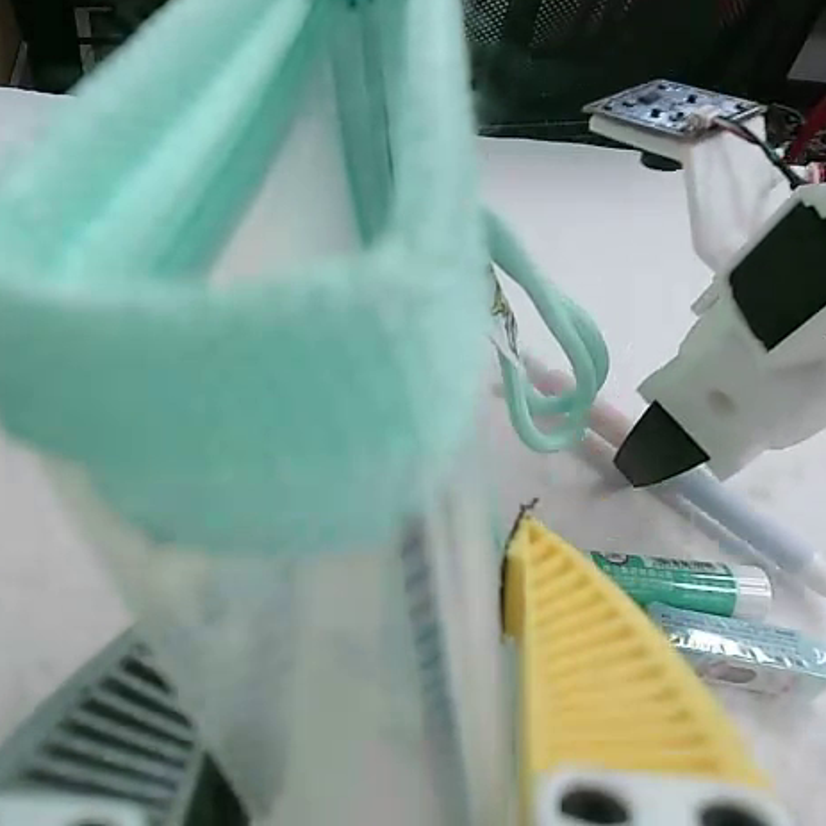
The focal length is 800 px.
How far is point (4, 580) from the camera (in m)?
0.26
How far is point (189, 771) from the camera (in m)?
0.10
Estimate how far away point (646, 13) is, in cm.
56.8
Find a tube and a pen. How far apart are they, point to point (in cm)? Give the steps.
Tube: pixel (678, 582), depth ~ 27.1 cm
Pen: pixel (741, 514), depth ~ 30.2 cm
Gap in the image plane ~ 4.0 cm
Depth gap = 30.2 - 27.1 = 3.1 cm
Total distance = sqrt(gap in the image plane**2 + depth gap**2) = sqrt(4.0**2 + 3.1**2) = 5.1 cm
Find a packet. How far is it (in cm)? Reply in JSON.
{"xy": [750, 650], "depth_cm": 26.2}
